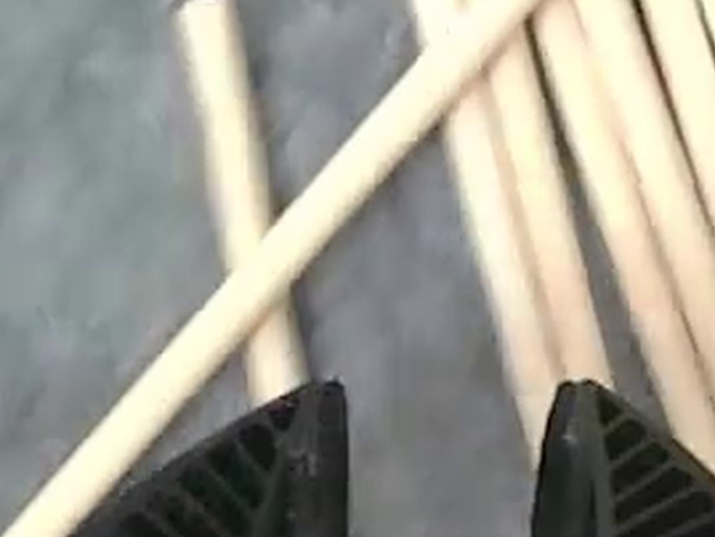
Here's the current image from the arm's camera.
Find the distance between the loose chopsticks located at <633, 94> and the camera. [cm]
Depth: 13.2 cm.

Can you tell how far pixel <490, 291> is from the camera? [cm]
It's 13.8 cm away.

Could you work out the distance between pixel <490, 291> and the loose chopsticks located at <633, 94>? [cm]
~2.8 cm

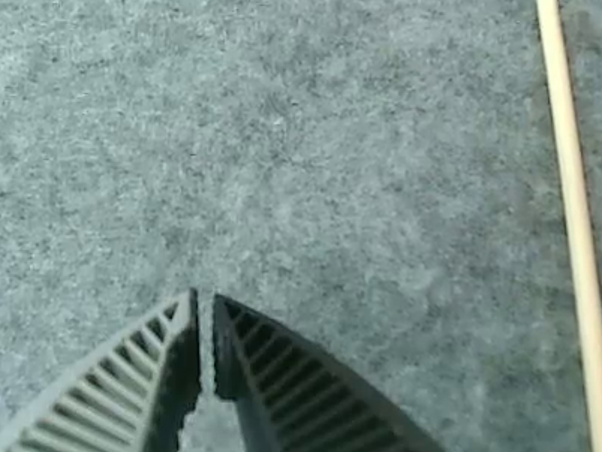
Find the distance between pixel <441, 93> and the camera. [cm]
Depth: 19.3 cm.

Can you tell how far the loose chopstick located at <578, 261> is from the camera? [cm]
It's 17.8 cm away.

Could you work out the distance between pixel <180, 72> and the loose chopstick located at <578, 261>? [cm]
~11.9 cm

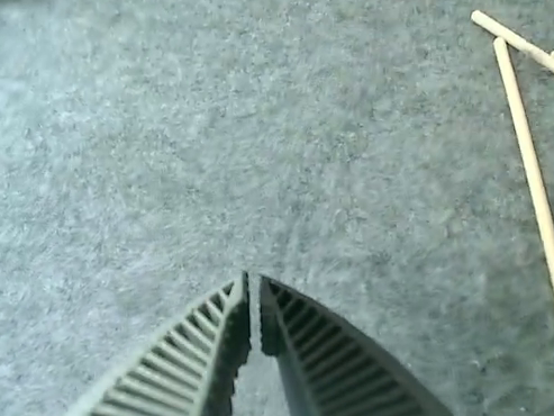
Find the distance between pixel <47, 24> and the camera. [cm]
Depth: 32.5 cm.

Can you tell how far the long chopstick located at <550, 251> is from the camera? [cm]
It's 20.5 cm away.

Could you work out the distance between pixel <397, 256> and the long chopstick located at <550, 251>? [cm]
~6.1 cm

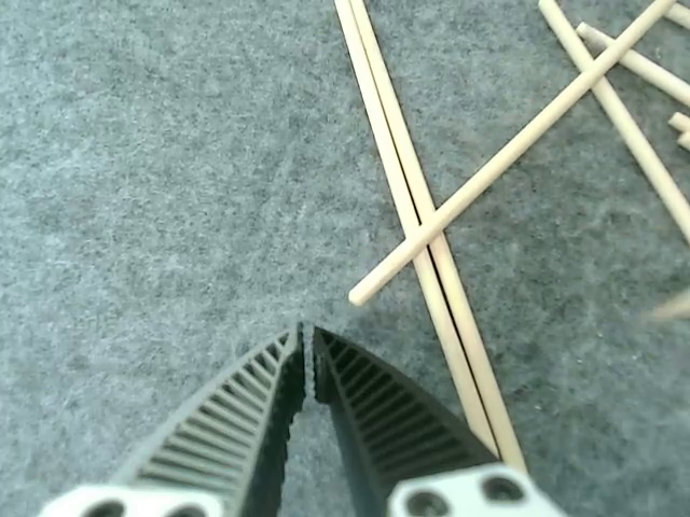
Find the distance between pixel <91, 107> and the camera. [cm]
Depth: 17.2 cm.

Can you tell how far pixel <615, 395> is from the camera? [cm]
It's 14.8 cm away.

Could you work out the distance between the single chopstick located at <507, 151> and pixel <221, 124>? [cm]
~9.9 cm

